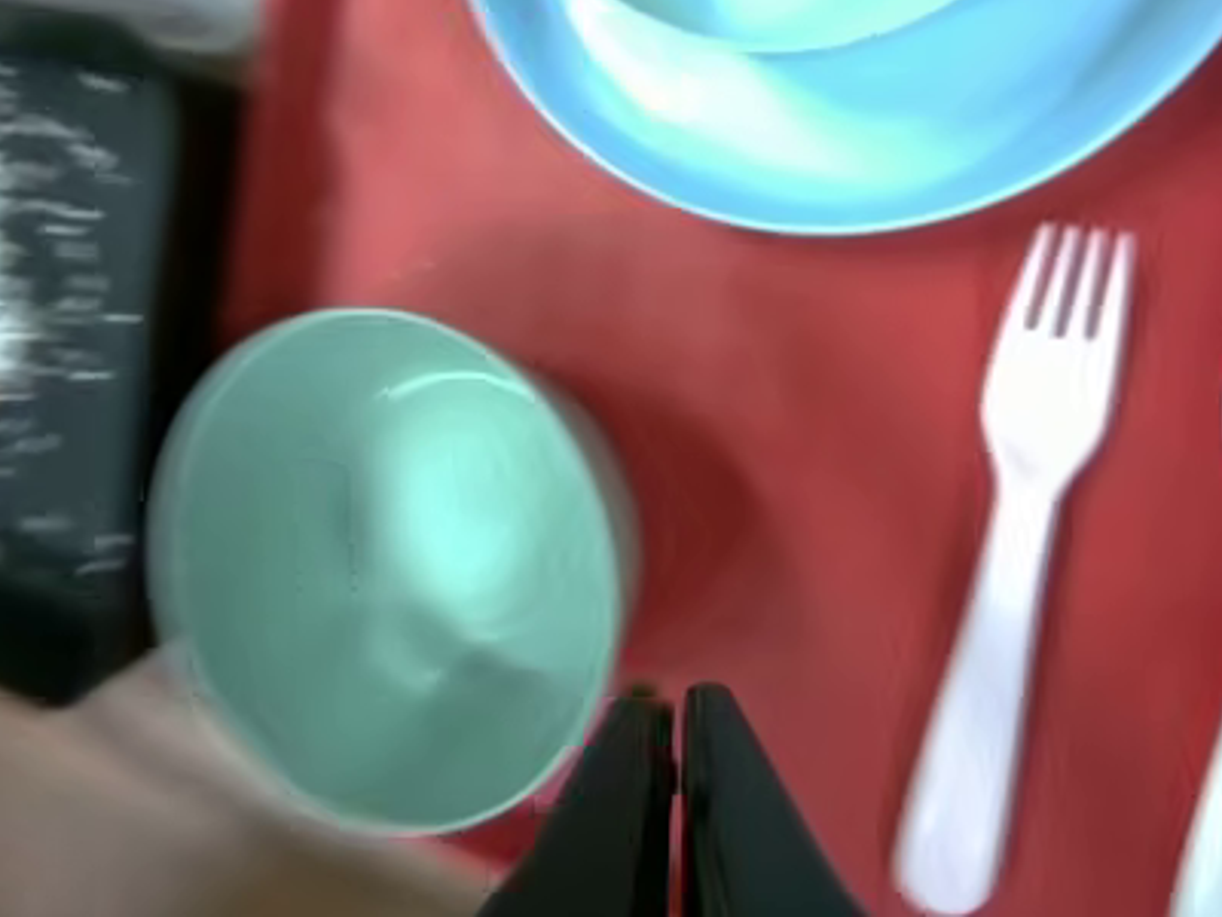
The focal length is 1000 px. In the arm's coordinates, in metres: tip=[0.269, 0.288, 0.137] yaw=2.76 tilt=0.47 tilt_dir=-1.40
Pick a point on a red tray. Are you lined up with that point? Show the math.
Red tray: at (743, 398)
Spot straight below the gripper: (835, 491)
Offset right in the image ≈ -0.022 m
Offset up in the image ≈ 0.021 m
Image right, in the arm's axes = (cos(yaw), sin(yaw)) = (cos(2.76), sin(2.76)) = (-0.928, 0.372)
Image up, in the arm's axes = (-sin(yaw), cos(yaw)) = (-0.372, -0.928)
Move = offset right · image right + offset up · image up = -0.022 · (-0.928, 0.372) + 0.021 · (-0.372, -0.928) = (0.013, -0.028) m
Goal = tip + move = (0.269, 0.288) + (0.013, -0.028) = (0.282, 0.260) m
Length of the move = √(0.013² + (-0.028)²) = 0.031 m
Lined up (within 0.02 m)? 0.031 ≥ 0.02, so no
